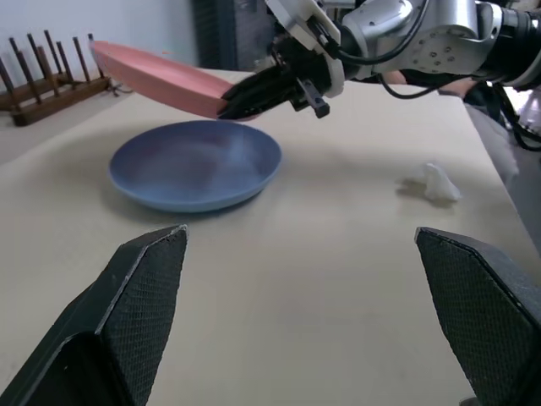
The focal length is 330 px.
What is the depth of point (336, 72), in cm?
30.6
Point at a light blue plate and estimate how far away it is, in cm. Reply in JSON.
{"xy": [213, 160], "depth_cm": 40.2}
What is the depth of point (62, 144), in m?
0.46
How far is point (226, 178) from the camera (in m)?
0.37
